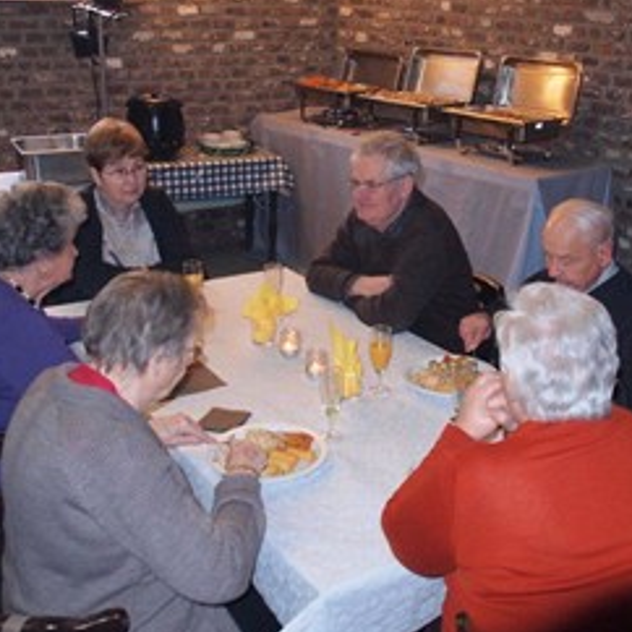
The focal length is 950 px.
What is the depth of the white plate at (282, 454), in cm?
199.5
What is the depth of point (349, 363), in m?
2.369
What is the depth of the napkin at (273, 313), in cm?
271.7
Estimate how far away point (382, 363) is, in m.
2.395
